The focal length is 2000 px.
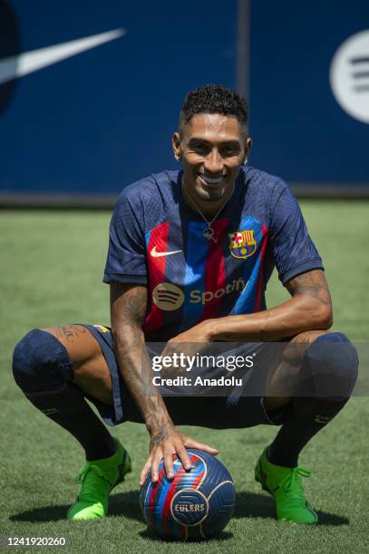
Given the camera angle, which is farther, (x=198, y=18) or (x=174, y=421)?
(x=198, y=18)

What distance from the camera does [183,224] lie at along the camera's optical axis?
25.3 feet

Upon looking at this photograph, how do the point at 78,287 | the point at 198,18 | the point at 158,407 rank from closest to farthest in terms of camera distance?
the point at 158,407
the point at 78,287
the point at 198,18

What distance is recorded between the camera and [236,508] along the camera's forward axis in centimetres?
792

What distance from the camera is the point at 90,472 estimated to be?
7.84 meters

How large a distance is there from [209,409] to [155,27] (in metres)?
15.0

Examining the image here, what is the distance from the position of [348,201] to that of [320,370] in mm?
16676

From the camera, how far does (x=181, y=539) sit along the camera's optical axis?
7.01m

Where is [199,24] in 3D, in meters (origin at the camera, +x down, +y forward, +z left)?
(-2.81, 22.30, -0.16)

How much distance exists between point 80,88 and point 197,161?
49.5ft

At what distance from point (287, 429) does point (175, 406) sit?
1.44 feet

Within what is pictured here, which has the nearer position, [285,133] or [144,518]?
[144,518]

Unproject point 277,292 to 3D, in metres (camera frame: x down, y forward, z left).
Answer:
(0.13, 15.79, -0.74)

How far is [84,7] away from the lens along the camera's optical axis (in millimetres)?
22281

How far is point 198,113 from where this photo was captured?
757 centimetres

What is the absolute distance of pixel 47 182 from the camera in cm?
2291

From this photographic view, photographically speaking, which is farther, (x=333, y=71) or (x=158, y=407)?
(x=333, y=71)

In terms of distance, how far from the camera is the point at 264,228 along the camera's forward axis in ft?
25.3

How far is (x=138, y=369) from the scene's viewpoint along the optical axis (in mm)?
7277

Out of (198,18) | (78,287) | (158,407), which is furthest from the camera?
(198,18)

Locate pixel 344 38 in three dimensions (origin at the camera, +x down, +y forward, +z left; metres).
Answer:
(-2.69, 22.52, -1.80)

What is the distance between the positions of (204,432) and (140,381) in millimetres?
2869

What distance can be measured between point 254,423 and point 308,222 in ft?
45.2
